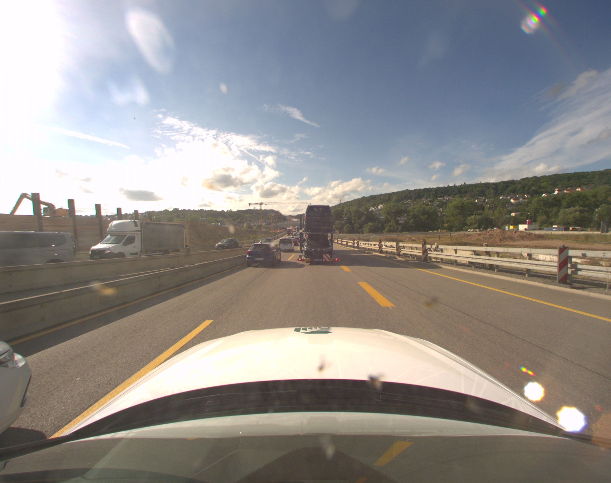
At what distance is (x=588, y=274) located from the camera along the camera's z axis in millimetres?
6463

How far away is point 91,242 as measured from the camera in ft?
37.2

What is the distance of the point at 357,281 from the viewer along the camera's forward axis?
27.1ft

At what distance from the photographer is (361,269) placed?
11797 mm

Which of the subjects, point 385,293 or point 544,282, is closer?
point 385,293

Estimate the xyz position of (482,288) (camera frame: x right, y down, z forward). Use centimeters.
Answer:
(528, 147, 699)

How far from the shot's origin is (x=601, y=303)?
17.2 feet

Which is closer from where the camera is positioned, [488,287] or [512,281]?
[488,287]

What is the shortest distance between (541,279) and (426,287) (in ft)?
14.1

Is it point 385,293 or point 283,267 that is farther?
point 283,267

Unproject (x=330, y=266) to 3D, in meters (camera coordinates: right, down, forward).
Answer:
(1.24, 1.52, 13.58)

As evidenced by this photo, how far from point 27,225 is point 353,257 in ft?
94.8

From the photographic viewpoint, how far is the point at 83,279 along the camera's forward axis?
28.8 feet

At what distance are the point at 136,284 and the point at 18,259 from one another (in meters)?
6.81

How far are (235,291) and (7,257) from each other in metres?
9.01

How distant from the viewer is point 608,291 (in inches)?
240

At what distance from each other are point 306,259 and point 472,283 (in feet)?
28.5

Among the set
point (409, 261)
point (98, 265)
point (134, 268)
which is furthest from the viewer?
point (409, 261)

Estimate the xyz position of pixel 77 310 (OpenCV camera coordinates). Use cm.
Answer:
(-470, 139, 462)

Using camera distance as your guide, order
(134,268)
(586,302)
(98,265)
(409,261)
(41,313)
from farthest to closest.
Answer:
(409,261) → (134,268) → (98,265) → (586,302) → (41,313)

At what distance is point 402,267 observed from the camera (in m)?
12.7

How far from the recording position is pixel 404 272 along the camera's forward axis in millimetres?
10648

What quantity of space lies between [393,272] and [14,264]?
15172mm
